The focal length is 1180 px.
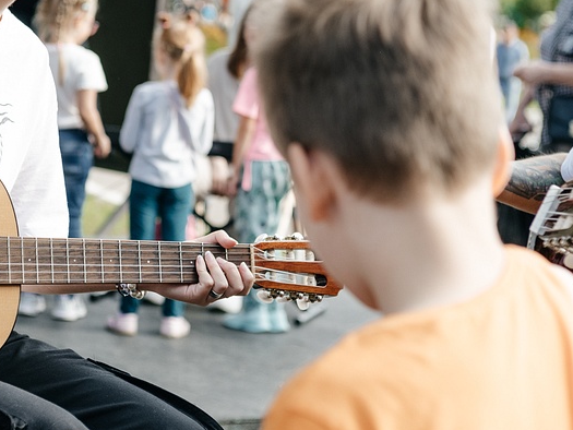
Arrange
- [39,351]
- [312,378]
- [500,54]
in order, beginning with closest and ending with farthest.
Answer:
[312,378] < [39,351] < [500,54]

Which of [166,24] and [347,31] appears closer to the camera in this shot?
[347,31]

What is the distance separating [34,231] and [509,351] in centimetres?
156

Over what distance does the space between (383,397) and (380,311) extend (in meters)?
0.19

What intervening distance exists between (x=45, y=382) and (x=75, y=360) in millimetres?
98

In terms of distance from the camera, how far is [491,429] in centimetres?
122

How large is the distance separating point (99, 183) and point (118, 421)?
9044 mm

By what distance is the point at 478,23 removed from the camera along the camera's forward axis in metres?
1.28

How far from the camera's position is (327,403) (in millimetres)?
1145

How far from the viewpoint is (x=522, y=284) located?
1347 mm

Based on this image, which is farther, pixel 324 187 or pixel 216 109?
pixel 216 109

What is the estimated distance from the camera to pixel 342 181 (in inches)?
50.5

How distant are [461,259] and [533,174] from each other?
1.36m

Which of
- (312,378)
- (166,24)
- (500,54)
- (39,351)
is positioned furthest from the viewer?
(500,54)

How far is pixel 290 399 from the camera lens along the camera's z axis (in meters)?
1.16

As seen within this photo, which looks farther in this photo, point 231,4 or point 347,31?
point 231,4

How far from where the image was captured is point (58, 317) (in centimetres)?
629

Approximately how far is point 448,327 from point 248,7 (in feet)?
17.4

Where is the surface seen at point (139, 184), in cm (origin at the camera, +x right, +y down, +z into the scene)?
(-80, -16, 635)

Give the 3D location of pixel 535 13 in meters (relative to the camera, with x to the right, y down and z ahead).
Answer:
(7.22, -5.87, 34.91)

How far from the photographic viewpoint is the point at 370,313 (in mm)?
7255

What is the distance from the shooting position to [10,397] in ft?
6.53

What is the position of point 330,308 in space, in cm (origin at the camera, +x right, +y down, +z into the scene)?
(27, 58, 749)
